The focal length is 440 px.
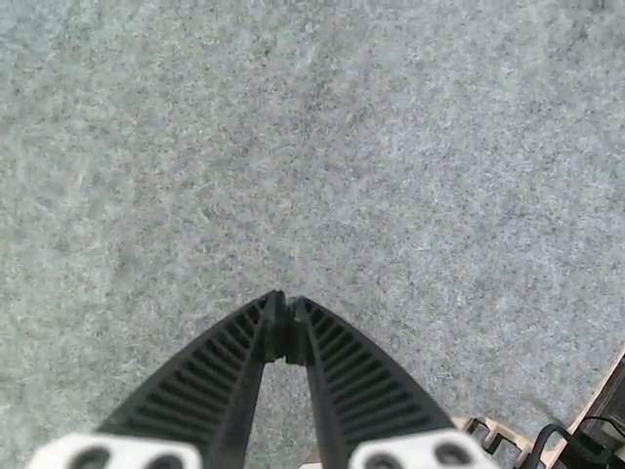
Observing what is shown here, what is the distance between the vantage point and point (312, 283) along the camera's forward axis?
0.752ft

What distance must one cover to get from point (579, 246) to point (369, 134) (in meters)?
0.12

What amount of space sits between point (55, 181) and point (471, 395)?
0.25 metres

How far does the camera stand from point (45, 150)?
248 mm

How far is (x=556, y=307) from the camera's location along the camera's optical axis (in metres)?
0.22

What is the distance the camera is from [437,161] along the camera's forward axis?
228 mm

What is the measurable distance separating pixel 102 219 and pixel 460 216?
0.629 feet

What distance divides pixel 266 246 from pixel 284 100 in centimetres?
8.0

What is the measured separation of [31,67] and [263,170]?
149mm

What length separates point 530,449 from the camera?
0.699 ft

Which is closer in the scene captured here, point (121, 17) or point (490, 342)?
point (490, 342)

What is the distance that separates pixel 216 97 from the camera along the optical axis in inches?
9.51

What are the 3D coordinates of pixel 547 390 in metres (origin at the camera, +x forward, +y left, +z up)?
(0.215, -0.109, -0.075)

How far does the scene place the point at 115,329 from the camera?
0.24 metres

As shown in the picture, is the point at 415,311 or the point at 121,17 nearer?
the point at 415,311

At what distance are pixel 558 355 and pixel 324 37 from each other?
202mm

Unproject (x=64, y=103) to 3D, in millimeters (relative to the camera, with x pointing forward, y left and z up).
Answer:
(249, 145, 74)

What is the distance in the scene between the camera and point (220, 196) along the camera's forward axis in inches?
9.33

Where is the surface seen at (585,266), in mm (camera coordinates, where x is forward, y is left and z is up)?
(218, -130, -15)

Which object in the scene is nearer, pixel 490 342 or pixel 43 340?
pixel 490 342

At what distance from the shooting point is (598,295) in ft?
0.71
